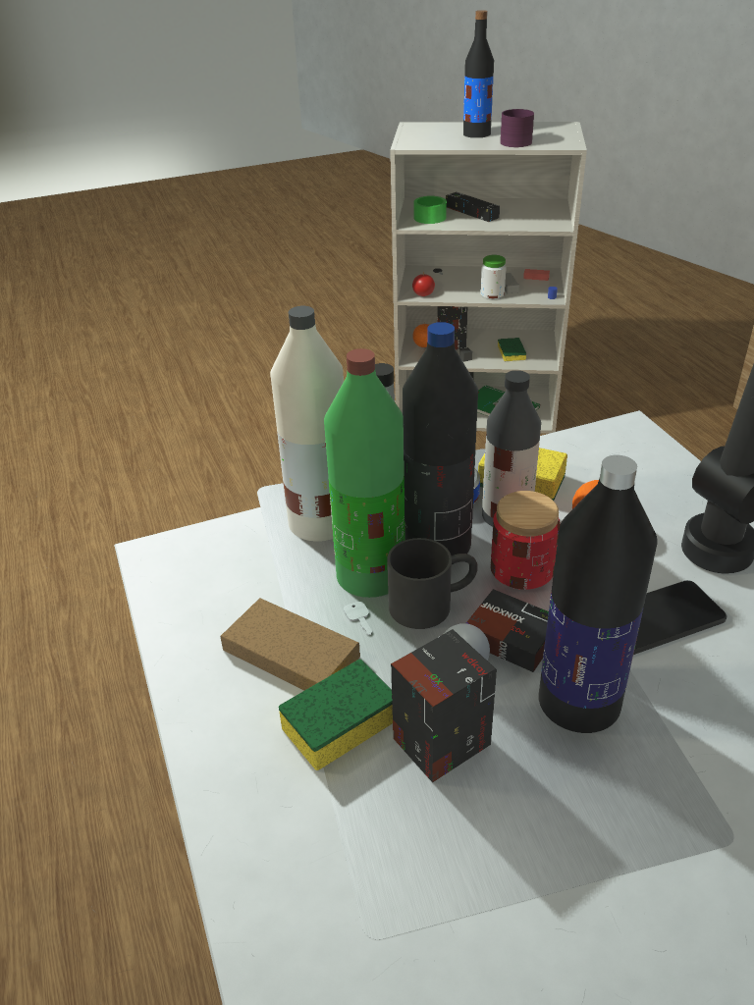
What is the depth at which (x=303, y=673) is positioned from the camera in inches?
37.71

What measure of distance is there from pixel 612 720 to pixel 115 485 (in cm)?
206.7

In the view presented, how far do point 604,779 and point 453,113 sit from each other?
4.421 meters

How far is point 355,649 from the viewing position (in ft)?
3.248

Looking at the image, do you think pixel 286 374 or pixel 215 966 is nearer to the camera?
pixel 215 966

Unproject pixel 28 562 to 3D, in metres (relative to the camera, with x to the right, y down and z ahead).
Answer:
(-0.952, 0.165, 2.406)

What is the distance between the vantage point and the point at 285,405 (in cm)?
105.3

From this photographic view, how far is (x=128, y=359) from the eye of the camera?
10.867 ft

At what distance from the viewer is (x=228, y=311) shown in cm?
361.4

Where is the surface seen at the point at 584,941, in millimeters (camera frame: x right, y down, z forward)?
(176, 373, 746)

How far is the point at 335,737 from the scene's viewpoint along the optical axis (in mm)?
876

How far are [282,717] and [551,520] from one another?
1.258ft

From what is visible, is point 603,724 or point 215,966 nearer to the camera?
point 215,966

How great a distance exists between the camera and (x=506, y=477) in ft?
3.694

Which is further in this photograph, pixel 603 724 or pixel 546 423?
pixel 546 423

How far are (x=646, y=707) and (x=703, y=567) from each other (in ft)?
0.801

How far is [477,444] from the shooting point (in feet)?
9.170
